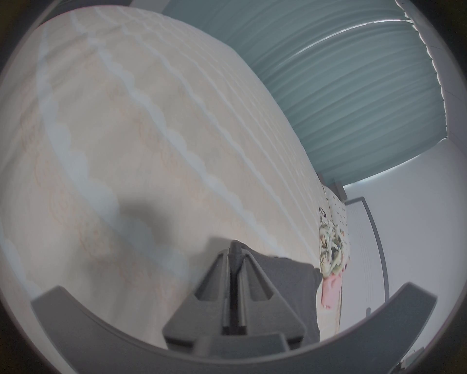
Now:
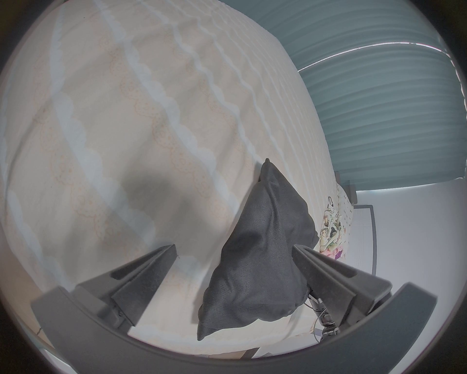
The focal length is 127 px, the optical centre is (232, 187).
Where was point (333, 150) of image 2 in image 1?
[311, 152]
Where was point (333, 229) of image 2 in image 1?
[333, 249]
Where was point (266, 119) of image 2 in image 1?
[186, 147]
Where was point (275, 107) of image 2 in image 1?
[216, 119]
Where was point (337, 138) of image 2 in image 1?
[313, 139]
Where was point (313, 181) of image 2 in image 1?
[299, 205]
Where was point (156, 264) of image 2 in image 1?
on the gripper
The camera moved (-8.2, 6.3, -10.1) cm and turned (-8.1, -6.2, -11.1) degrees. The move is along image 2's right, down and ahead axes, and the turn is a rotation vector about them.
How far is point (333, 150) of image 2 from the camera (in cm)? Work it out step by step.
Same point in image 1: (311, 152)
Lens distortion: too large to triangulate
Depth by eye ≈ 128.0 cm
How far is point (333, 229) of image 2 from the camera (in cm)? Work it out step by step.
Same point in image 1: (333, 249)
Lens distortion: too large to triangulate
Depth by eye ≈ 45.4 cm
